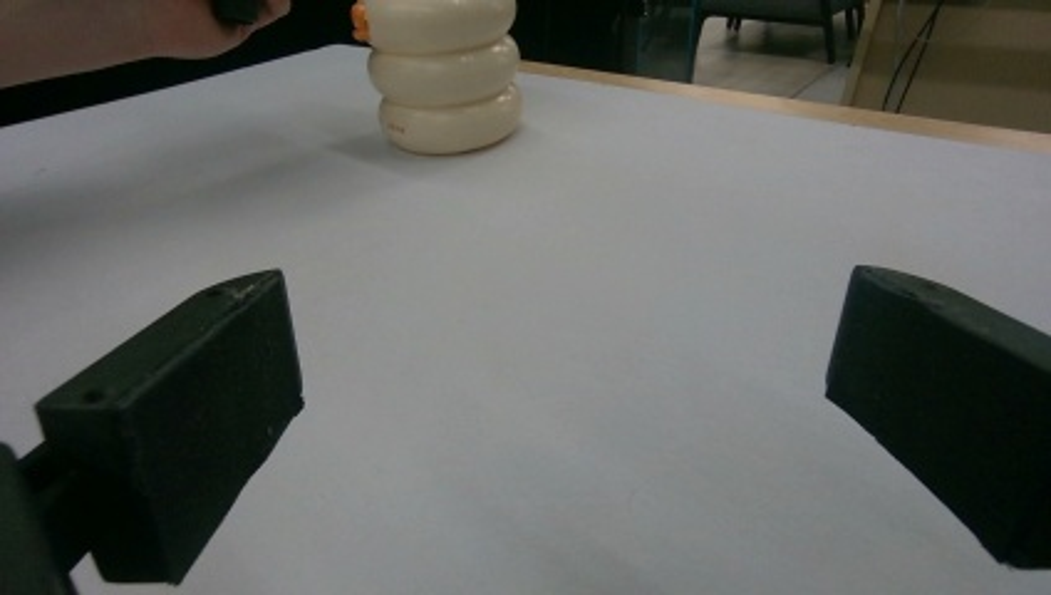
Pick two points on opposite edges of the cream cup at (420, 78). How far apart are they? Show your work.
True span ~ 9.4 cm
Edges: (370, 78), (514, 78)
Apparent span = 514 - 370 = 144 px
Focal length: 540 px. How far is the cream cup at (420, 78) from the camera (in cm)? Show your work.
Depth = focal length * true span / apparent span = 540 * 9.4 / 144 = 35.2 cm
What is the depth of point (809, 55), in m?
3.06
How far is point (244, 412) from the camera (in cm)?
7.3
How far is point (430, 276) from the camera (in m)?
0.25
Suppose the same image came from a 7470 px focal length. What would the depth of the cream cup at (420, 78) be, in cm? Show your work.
Depth = focal length * true span / apparent span = 7470 * 9.4 / 144 = 487.6 cm
